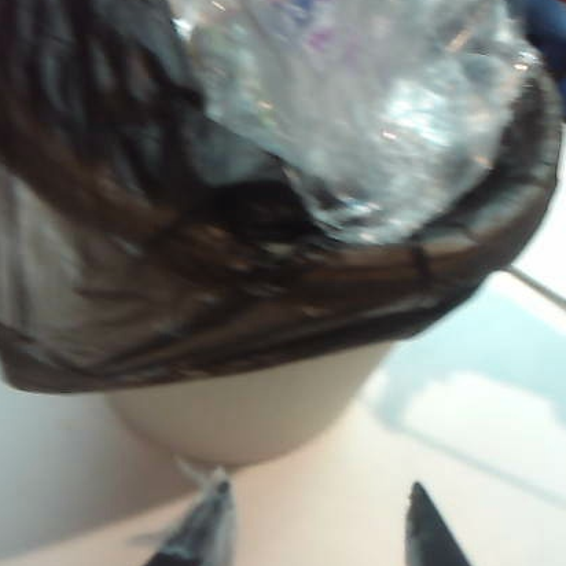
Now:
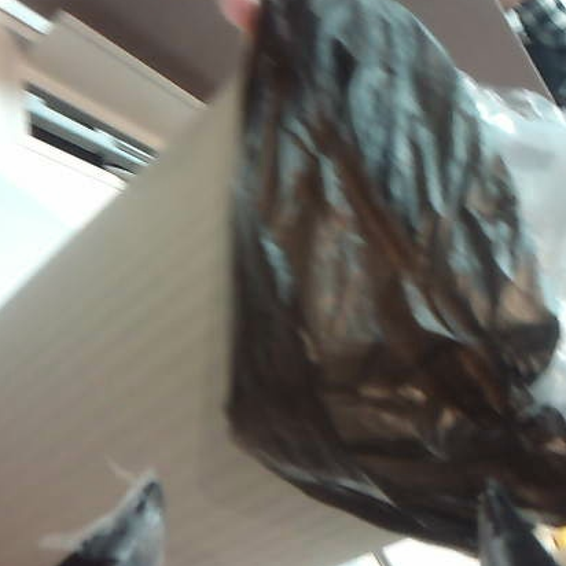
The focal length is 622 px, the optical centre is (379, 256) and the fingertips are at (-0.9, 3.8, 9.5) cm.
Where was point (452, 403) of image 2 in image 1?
[206, 283]
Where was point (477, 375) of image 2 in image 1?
[205, 254]
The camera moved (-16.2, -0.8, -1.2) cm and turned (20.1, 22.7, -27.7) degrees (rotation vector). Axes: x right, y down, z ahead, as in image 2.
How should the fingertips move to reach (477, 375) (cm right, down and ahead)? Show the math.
In image 1: (205, 254)
Lens distortion: small
With the camera's turn undone = (205, 254) rotated by (-20.1, -22.7, 27.7) degrees = (-150, 323)
Parallax in x = -150 - 477 = -627 px
Pixels from centre = -150 - 379 = -529 px
Depth = (focal length * move right - pixels from centre * move ahead) / parallax = (622 * (-16.2) - (-529) * (-1.2)) / (-627) = (-10076.4 - 634.8) / (-627) = -10711.2 / (-627) = 17.1 cm
Right of the camera = (x - centre x) * depth / focal length = (477 - 379) * 17.1 / 622 = 2.7 cm
Down from the camera = (y - centre y) * depth / focal length = (375 - 256) * 17.1 / 622 = 3.3 cm
Offset = (right, down, depth) - fingertips = (2.7, 3.3, 17.1) - (-0.9, 3.8, 9.5) = (3.6, -0.5, 7.6) cm
Between the fingers? no
